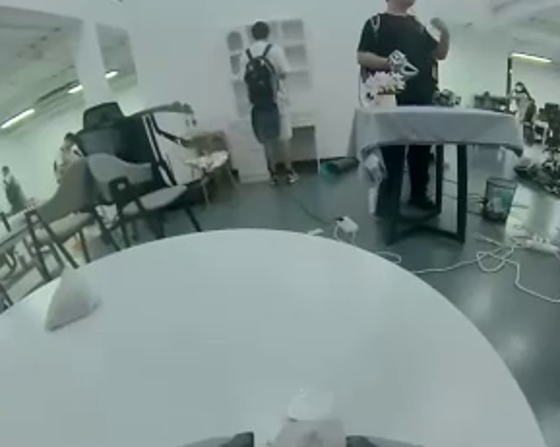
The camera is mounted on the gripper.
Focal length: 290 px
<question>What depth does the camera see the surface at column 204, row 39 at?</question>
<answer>It's 3.66 meters away.</answer>
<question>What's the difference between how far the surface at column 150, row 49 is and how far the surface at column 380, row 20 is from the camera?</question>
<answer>Looks like 1.95 meters.</answer>
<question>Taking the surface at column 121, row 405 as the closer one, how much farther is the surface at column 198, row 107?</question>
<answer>Estimated 3.84 meters.</answer>
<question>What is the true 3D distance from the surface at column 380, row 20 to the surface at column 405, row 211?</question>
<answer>Around 1.37 meters.</answer>
